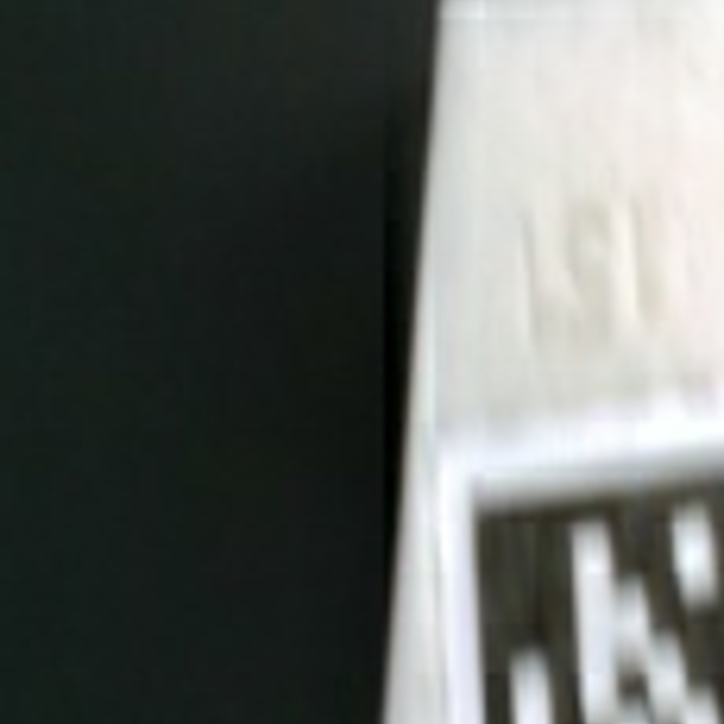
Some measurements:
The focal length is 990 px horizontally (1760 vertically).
Which one is farther, camera-wise: pixel [437, 424] or pixel [399, 229]?
Pixel [399, 229]
If you measured straight from pixel [399, 229] to pixel [437, 424] with a ruler, what would you get? No need to be exact.
37 mm
In three-dimensional space, how far apart are pixel [66, 78] and pixel [217, 689]? No need to be exact.
39 mm
I'd like to know the distance between pixel [355, 399] and pixel [380, 355]. No need to be exact.
4 mm
As seen in the photo, which lies farther from the camera: pixel [380, 355] or pixel [645, 374]?
Pixel [380, 355]
How far is pixel [66, 78] from me, looking through this camera? No need to be exact.
110 mm
